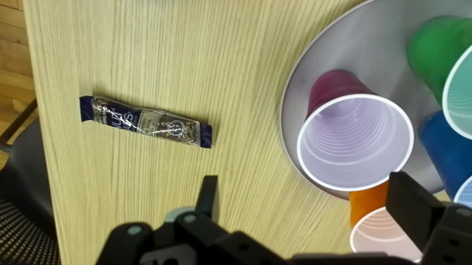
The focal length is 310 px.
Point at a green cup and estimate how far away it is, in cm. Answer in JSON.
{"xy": [461, 48], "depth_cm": 23.1}
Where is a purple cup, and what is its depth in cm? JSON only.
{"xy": [355, 140], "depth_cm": 33.8}
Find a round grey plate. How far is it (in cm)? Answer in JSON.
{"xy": [358, 46], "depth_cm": 33.2}
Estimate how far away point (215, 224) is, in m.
0.112
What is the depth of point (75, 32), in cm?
35.2
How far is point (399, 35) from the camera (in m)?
0.323
